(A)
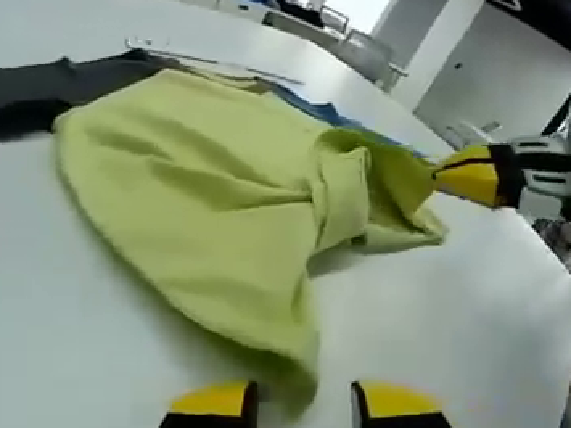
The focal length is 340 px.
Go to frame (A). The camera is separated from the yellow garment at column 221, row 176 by 197 millimeters.
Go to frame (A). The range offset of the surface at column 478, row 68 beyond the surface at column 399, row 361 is 3920 millimeters.
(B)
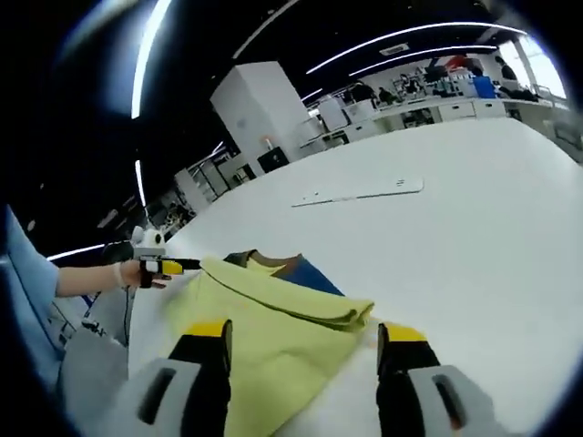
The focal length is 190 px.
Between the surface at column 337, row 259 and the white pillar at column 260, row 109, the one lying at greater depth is the white pillar at column 260, row 109.
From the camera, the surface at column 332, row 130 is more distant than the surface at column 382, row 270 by 1928 millimeters.
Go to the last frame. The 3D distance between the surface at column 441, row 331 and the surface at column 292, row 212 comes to 372 millimeters.
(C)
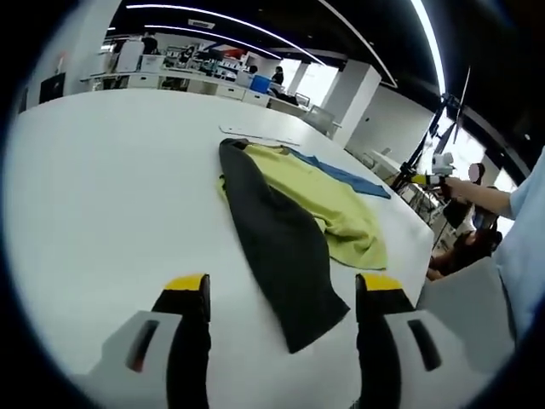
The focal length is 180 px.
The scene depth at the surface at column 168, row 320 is 52 millimeters.
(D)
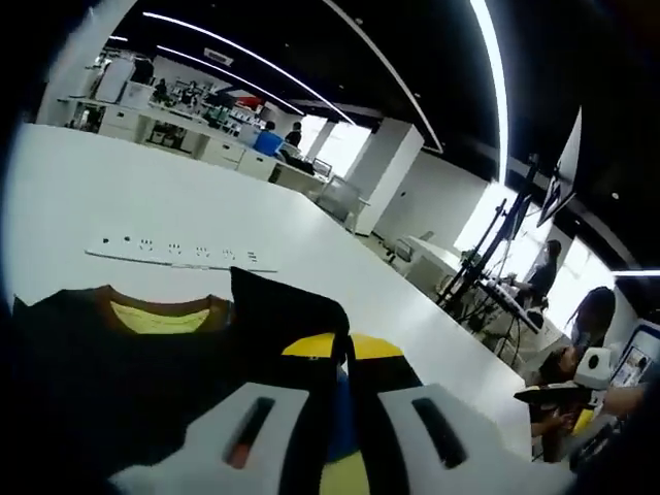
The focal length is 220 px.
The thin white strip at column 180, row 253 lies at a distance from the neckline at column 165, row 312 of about 109 millimeters.
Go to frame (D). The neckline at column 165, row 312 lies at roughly 144 millimeters from the camera.
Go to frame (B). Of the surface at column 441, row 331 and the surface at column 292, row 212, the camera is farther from the surface at column 292, row 212.
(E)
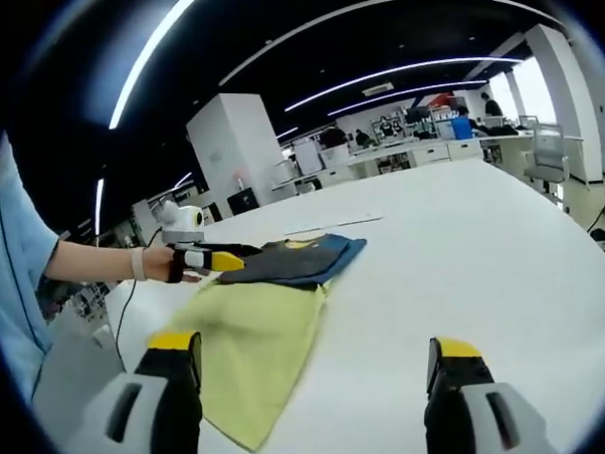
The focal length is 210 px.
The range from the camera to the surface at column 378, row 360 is 163 millimeters.
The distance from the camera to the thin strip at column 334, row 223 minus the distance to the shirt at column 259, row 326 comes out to 302 millimeters.
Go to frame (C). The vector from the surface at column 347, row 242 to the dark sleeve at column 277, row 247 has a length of 120 millimeters.
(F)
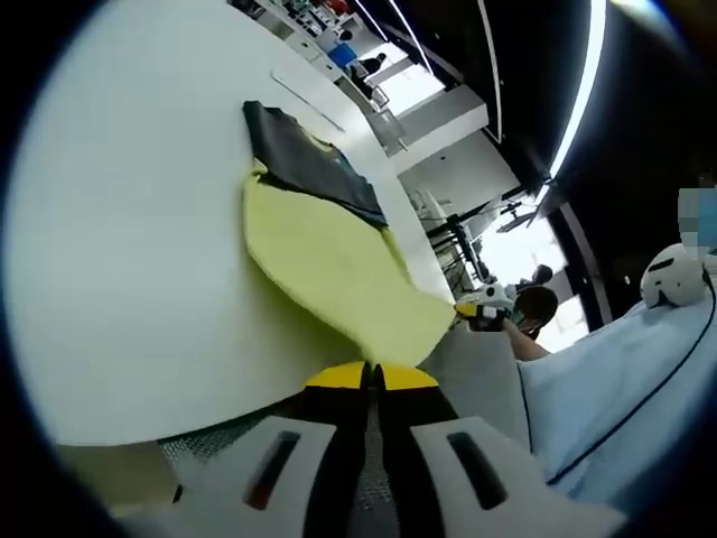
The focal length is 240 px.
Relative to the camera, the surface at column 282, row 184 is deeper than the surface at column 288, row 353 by 63 millimeters.
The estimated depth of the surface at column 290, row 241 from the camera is 210 millimeters.
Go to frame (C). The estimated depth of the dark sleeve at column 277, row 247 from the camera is 201 millimeters.
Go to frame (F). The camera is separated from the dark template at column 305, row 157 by 314 millimeters.
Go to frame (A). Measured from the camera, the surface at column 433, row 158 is 554 millimeters away.
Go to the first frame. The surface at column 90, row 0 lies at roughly 519 millimeters from the camera.
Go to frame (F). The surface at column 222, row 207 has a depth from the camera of 177 millimeters.
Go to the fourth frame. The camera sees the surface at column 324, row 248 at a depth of 527 millimeters.
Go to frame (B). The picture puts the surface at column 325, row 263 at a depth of 232 millimeters.
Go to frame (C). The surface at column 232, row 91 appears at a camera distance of 1947 millimeters.
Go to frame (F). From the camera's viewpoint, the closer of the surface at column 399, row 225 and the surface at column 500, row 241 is the surface at column 399, row 225.
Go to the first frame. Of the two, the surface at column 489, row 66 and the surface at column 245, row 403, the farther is the surface at column 489, row 66.
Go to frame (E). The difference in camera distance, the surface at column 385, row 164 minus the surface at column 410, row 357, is 4264 millimeters.
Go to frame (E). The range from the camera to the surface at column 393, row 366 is 149 millimeters.
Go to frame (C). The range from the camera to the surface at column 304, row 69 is 5062 millimeters.
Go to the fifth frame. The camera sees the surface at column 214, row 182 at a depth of 3190 millimeters.
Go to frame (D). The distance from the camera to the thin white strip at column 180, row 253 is 228 millimeters.
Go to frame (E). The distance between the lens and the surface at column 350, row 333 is 209 millimeters.
